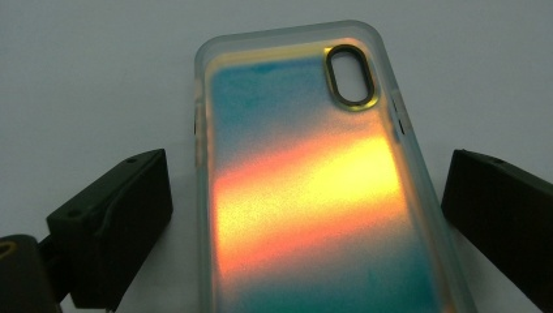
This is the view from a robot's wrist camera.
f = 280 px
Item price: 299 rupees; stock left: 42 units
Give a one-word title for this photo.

Iridescence

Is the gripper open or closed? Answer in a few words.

It is open.

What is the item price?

The item price is 299 rupees.

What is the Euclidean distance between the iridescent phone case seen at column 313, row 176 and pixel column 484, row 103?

77 mm

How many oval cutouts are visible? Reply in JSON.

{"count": 1}

